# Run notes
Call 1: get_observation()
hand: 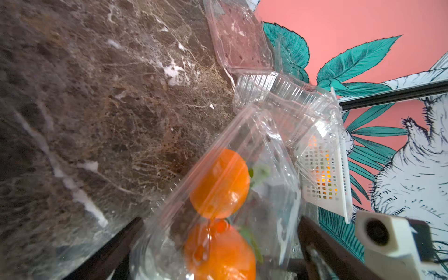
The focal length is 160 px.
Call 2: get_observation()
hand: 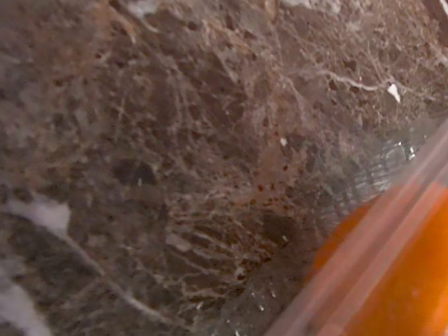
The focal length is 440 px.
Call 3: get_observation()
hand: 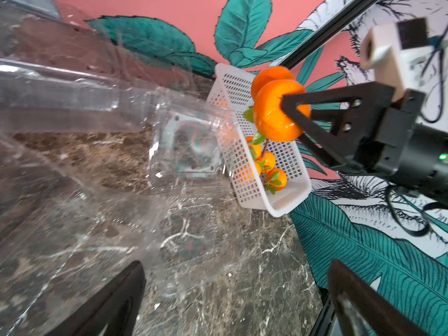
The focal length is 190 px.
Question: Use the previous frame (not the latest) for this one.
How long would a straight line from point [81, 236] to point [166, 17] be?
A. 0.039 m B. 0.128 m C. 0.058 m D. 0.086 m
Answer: C. 0.058 m

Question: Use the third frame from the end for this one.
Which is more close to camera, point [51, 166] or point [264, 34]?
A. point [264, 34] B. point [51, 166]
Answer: B. point [51, 166]

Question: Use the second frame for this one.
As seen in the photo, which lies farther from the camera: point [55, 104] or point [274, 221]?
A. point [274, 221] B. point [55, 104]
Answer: A. point [274, 221]

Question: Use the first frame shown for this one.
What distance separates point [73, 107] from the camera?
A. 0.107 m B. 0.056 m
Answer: A. 0.107 m

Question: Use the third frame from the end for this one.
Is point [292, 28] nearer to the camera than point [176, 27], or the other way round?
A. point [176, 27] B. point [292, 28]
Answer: A. point [176, 27]

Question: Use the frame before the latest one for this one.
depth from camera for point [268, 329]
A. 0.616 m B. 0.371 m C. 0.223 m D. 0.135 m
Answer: D. 0.135 m

